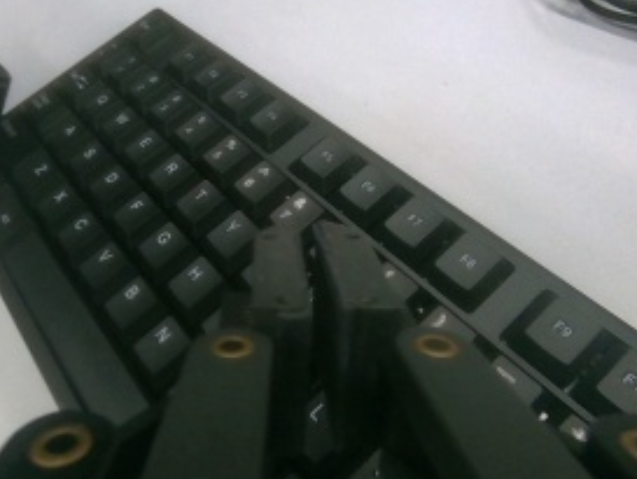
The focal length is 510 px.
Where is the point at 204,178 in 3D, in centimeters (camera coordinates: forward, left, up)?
(17.8, 4.1, 2.2)

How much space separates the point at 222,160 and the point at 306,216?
4.0 centimetres

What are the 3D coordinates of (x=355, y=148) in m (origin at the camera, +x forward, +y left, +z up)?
(0.173, -0.012, 0.031)

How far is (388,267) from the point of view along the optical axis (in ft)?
0.485

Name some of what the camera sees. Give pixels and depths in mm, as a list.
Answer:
- keyboard (152, 183): 177 mm

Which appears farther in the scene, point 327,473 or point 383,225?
point 383,225

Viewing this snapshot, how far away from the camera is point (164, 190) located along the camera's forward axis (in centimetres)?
17.4

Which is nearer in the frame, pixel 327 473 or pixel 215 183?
pixel 327 473

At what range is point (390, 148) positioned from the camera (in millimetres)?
200

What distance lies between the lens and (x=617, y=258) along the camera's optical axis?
0.167 meters

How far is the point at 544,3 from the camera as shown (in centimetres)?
23.3

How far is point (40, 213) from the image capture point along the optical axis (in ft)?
0.584

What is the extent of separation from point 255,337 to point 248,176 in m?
0.109

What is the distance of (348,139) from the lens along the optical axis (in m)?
0.176

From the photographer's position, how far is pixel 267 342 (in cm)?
6.8

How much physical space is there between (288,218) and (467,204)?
0.065 m

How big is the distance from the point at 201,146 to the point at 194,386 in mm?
137

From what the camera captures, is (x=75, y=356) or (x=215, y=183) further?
(x=215, y=183)
